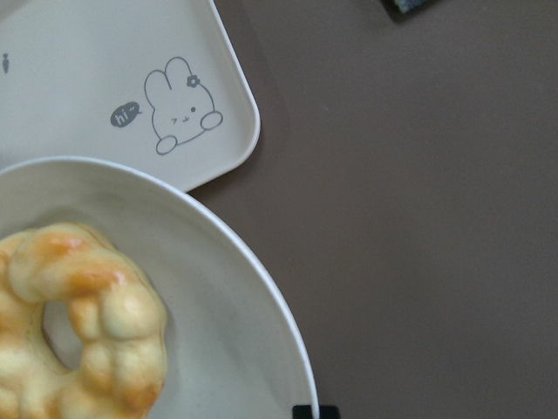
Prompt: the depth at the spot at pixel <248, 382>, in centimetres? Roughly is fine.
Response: Approximately 19 centimetres.

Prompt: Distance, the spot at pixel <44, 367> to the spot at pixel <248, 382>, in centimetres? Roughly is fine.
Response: Approximately 10 centimetres.

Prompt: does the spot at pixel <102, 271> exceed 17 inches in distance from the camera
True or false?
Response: False.

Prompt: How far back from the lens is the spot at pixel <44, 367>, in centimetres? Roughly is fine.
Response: Approximately 19 centimetres.

